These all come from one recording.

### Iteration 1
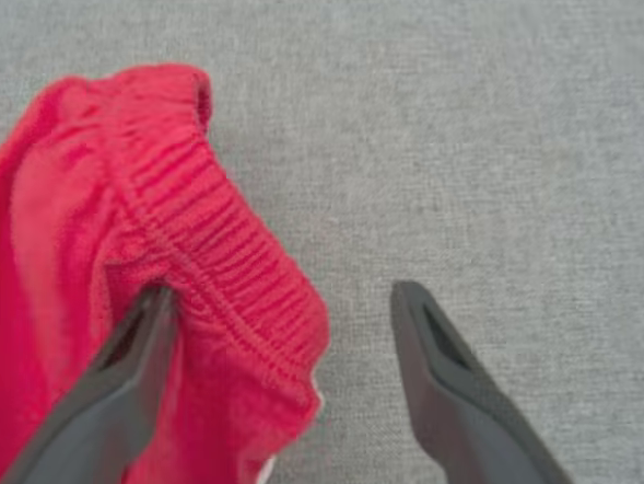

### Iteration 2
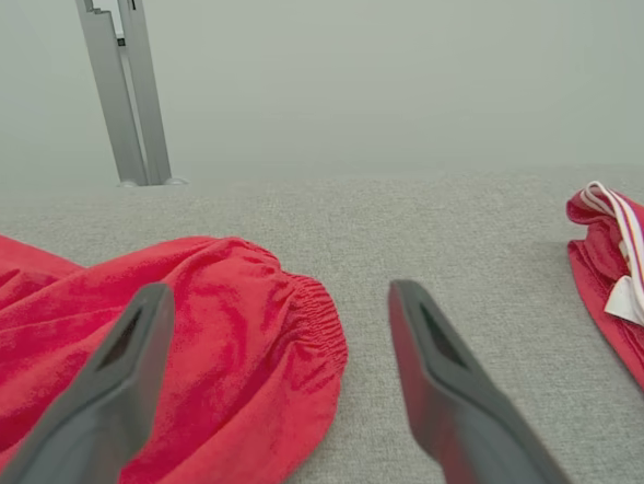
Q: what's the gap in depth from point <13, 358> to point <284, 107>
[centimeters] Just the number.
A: 52.9
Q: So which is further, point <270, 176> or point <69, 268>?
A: point <270, 176>
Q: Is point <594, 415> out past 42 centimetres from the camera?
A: no
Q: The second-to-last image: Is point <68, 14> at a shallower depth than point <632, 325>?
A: no
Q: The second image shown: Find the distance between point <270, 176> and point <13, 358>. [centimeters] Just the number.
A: 59.6
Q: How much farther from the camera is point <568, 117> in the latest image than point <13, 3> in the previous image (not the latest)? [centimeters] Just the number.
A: 57.7
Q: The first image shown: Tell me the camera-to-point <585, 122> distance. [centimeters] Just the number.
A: 18.6
